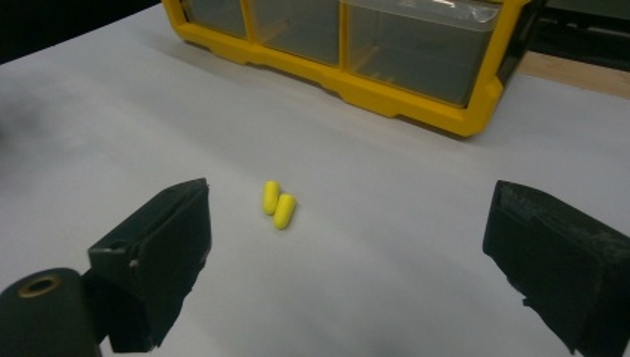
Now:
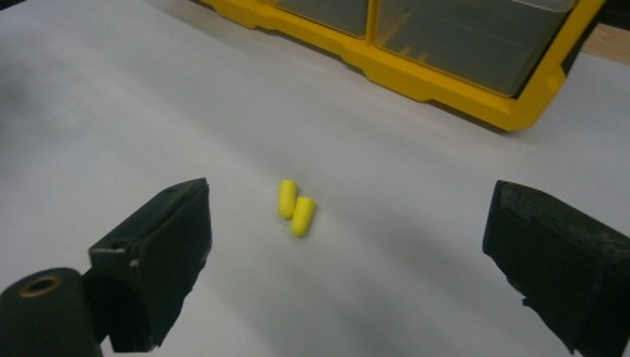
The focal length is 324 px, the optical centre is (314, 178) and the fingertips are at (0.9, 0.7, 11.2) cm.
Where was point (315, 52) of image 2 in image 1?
[299, 82]
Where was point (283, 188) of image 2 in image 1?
[266, 187]
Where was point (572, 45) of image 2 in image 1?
[501, 59]
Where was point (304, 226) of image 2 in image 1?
[285, 220]
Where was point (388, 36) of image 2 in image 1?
[359, 64]
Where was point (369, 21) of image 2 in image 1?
[341, 51]
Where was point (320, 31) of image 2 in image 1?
[301, 63]
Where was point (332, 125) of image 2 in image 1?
[311, 138]
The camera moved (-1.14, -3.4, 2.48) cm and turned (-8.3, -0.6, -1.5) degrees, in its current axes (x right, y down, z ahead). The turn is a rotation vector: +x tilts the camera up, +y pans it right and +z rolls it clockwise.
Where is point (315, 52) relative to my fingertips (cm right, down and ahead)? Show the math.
In image 1: (299, 82)
Lens distortion: small
With the camera's turn undone = (299, 82) rotated by (8.3, 0.6, 1.5) degrees = (305, 28)
Disparity in y = 28 − 52 = -24 px
Pixels from centre = 28 − 178 = -150 px
Depth = (focal length × move down − pixels from centre × move ahead) ÷ disparity = (324 × (-3.4) − (-150) × 2.48) ÷ (-24) = (-1101.6 − (-372)) ÷ (-24) = -729.6 ÷ (-24) = 30.4 cm
Right of the camera = (x − centre x) × depth ÷ focal length = (315 − 314) × 30.4 ÷ 324 = 0.1 cm
Down from the camera = (y − centre y) × depth ÷ focal length = (52 − 178) × 30.4 ÷ 324 = -11.8 cm
From the fingertips = (right, down, depth) − fingertips = (0.1, -11.8, 30.4) − (0.9, 0.7, 11.2) = (-0.8, -12.5, 19.2) cm
Would closing now pinch that exact spot? no
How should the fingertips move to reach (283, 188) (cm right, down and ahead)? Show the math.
In image 1: (266, 187)
Lens distortion: small
With the camera's turn undone = (266, 187) rotated by (8.3, 0.6, 1.5) degrees = (270, 139)
Disparity in y = 139 − 188 = -49 px
Pixels from centre = 139 − 178 = -39 px
Depth = (focal length × move down − pixels from centre × move ahead) ÷ disparity = (324 × (-3.4) − (-39) × 2.48) ÷ (-49) = (-1101.6 − (-96.72)) ÷ (-49) = -1004.88 ÷ (-49) = 20.5 cm
Right of the camera = (x − centre x) × depth ÷ focal length = (283 − 314) × 20.5 ÷ 324 = -2.0 cm
Down from the camera = (y − centre y) × depth ÷ focal length = (188 − 178) × 20.5 ÷ 324 = 0.6 cm
From the fingertips = (right, down, depth) − fingertips = (-2.0, 0.6, 20.5) − (0.9, 0.7, 11.2) = (-2.9, -0.1, 9.3) cm
Would closing now pinch that exact spot? no
